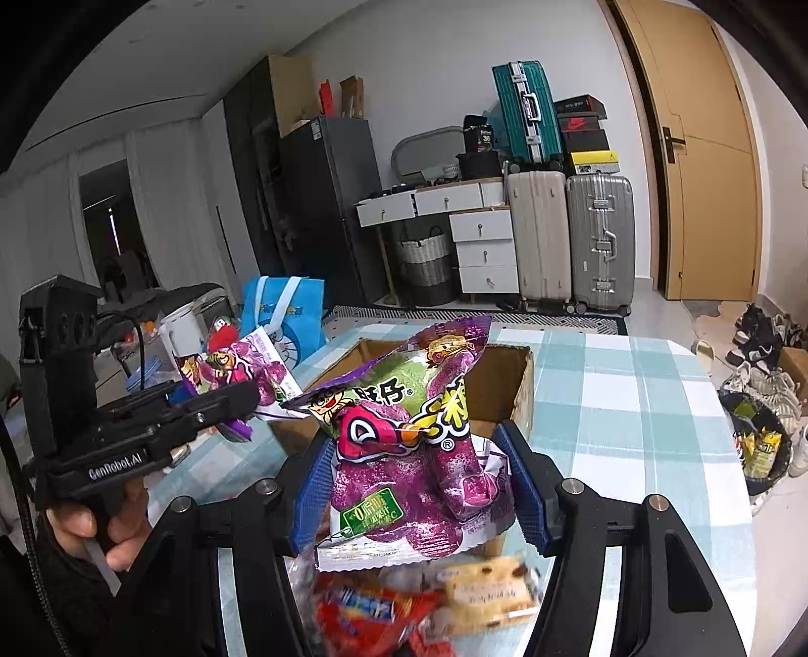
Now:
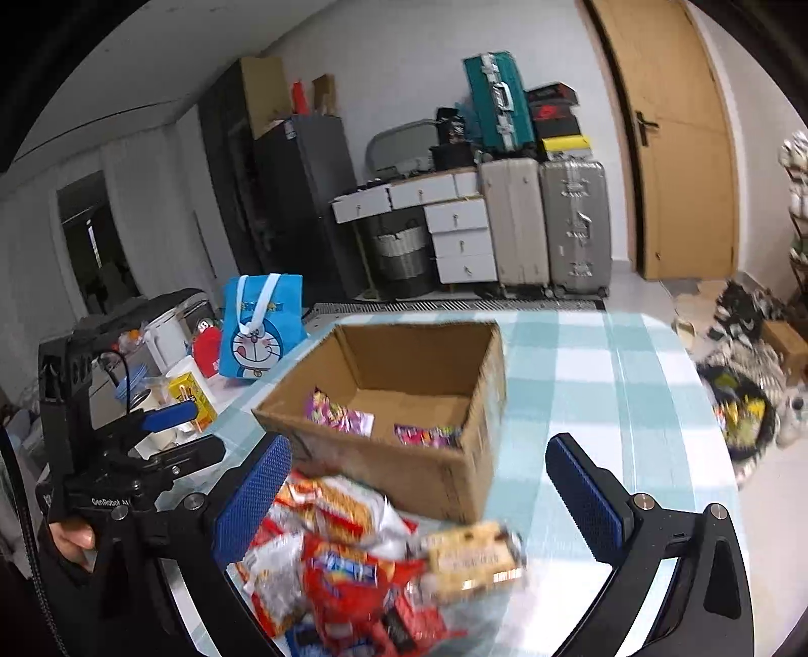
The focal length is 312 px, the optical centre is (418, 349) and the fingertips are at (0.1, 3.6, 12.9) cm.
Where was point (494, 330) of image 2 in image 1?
[528, 357]
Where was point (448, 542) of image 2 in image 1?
[465, 575]
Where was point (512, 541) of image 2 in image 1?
[530, 576]
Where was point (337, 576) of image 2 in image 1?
[353, 612]
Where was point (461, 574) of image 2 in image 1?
[476, 608]
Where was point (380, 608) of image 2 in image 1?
[395, 644]
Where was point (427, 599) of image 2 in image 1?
[441, 632]
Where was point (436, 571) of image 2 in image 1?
[451, 604]
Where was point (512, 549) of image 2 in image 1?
[530, 584]
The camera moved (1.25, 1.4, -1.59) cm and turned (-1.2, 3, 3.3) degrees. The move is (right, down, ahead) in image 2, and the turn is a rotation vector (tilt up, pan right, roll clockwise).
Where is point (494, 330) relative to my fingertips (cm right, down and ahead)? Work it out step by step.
Same point in image 1: (528, 357)
Lens distortion: too large to triangulate
Depth by eye ≈ 30.0 cm
Right of the camera ≈ 7.5 cm
Down from the camera ≈ -1.9 cm
Offset = (right, down, depth) - fingertips = (7.5, -1.9, 30.0) - (0.1, 3.6, 12.9) = (7.4, -5.5, 17.1) cm
Would the fingertips close on that exact spot? no
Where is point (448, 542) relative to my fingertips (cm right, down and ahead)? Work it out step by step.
Same point in image 1: (465, 575)
Lens distortion: too large to triangulate
Depth by eye ≈ 20.8 cm
Right of the camera ≈ 2.3 cm
Down from the camera ≈ 15.0 cm
Offset = (right, down, depth) - fingertips = (2.3, 15.0, 20.8) - (0.1, 3.6, 12.9) = (2.2, 11.4, 7.9) cm
Would the fingertips close on that exact spot? no
